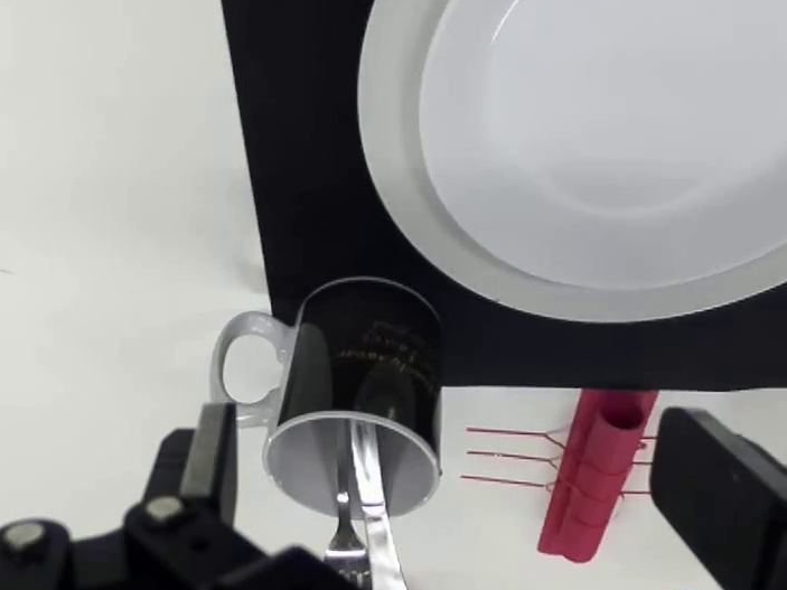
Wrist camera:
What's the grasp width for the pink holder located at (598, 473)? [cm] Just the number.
4.4
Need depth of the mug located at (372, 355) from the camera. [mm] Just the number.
376
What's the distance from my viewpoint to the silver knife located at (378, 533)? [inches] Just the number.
15.7
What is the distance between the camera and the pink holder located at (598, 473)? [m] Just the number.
0.481
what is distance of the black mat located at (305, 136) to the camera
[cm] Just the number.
36.6
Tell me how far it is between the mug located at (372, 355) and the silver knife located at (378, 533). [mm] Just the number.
96
